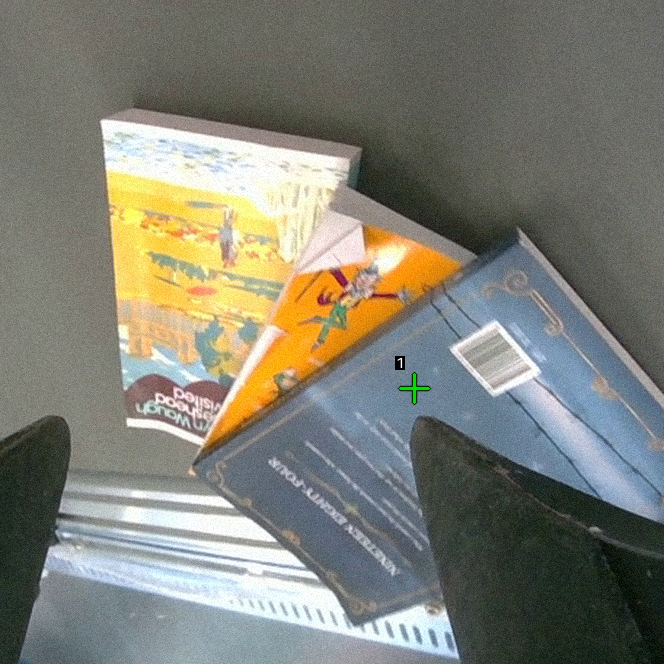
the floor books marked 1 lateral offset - 77 mm to the right
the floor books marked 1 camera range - 260 mm
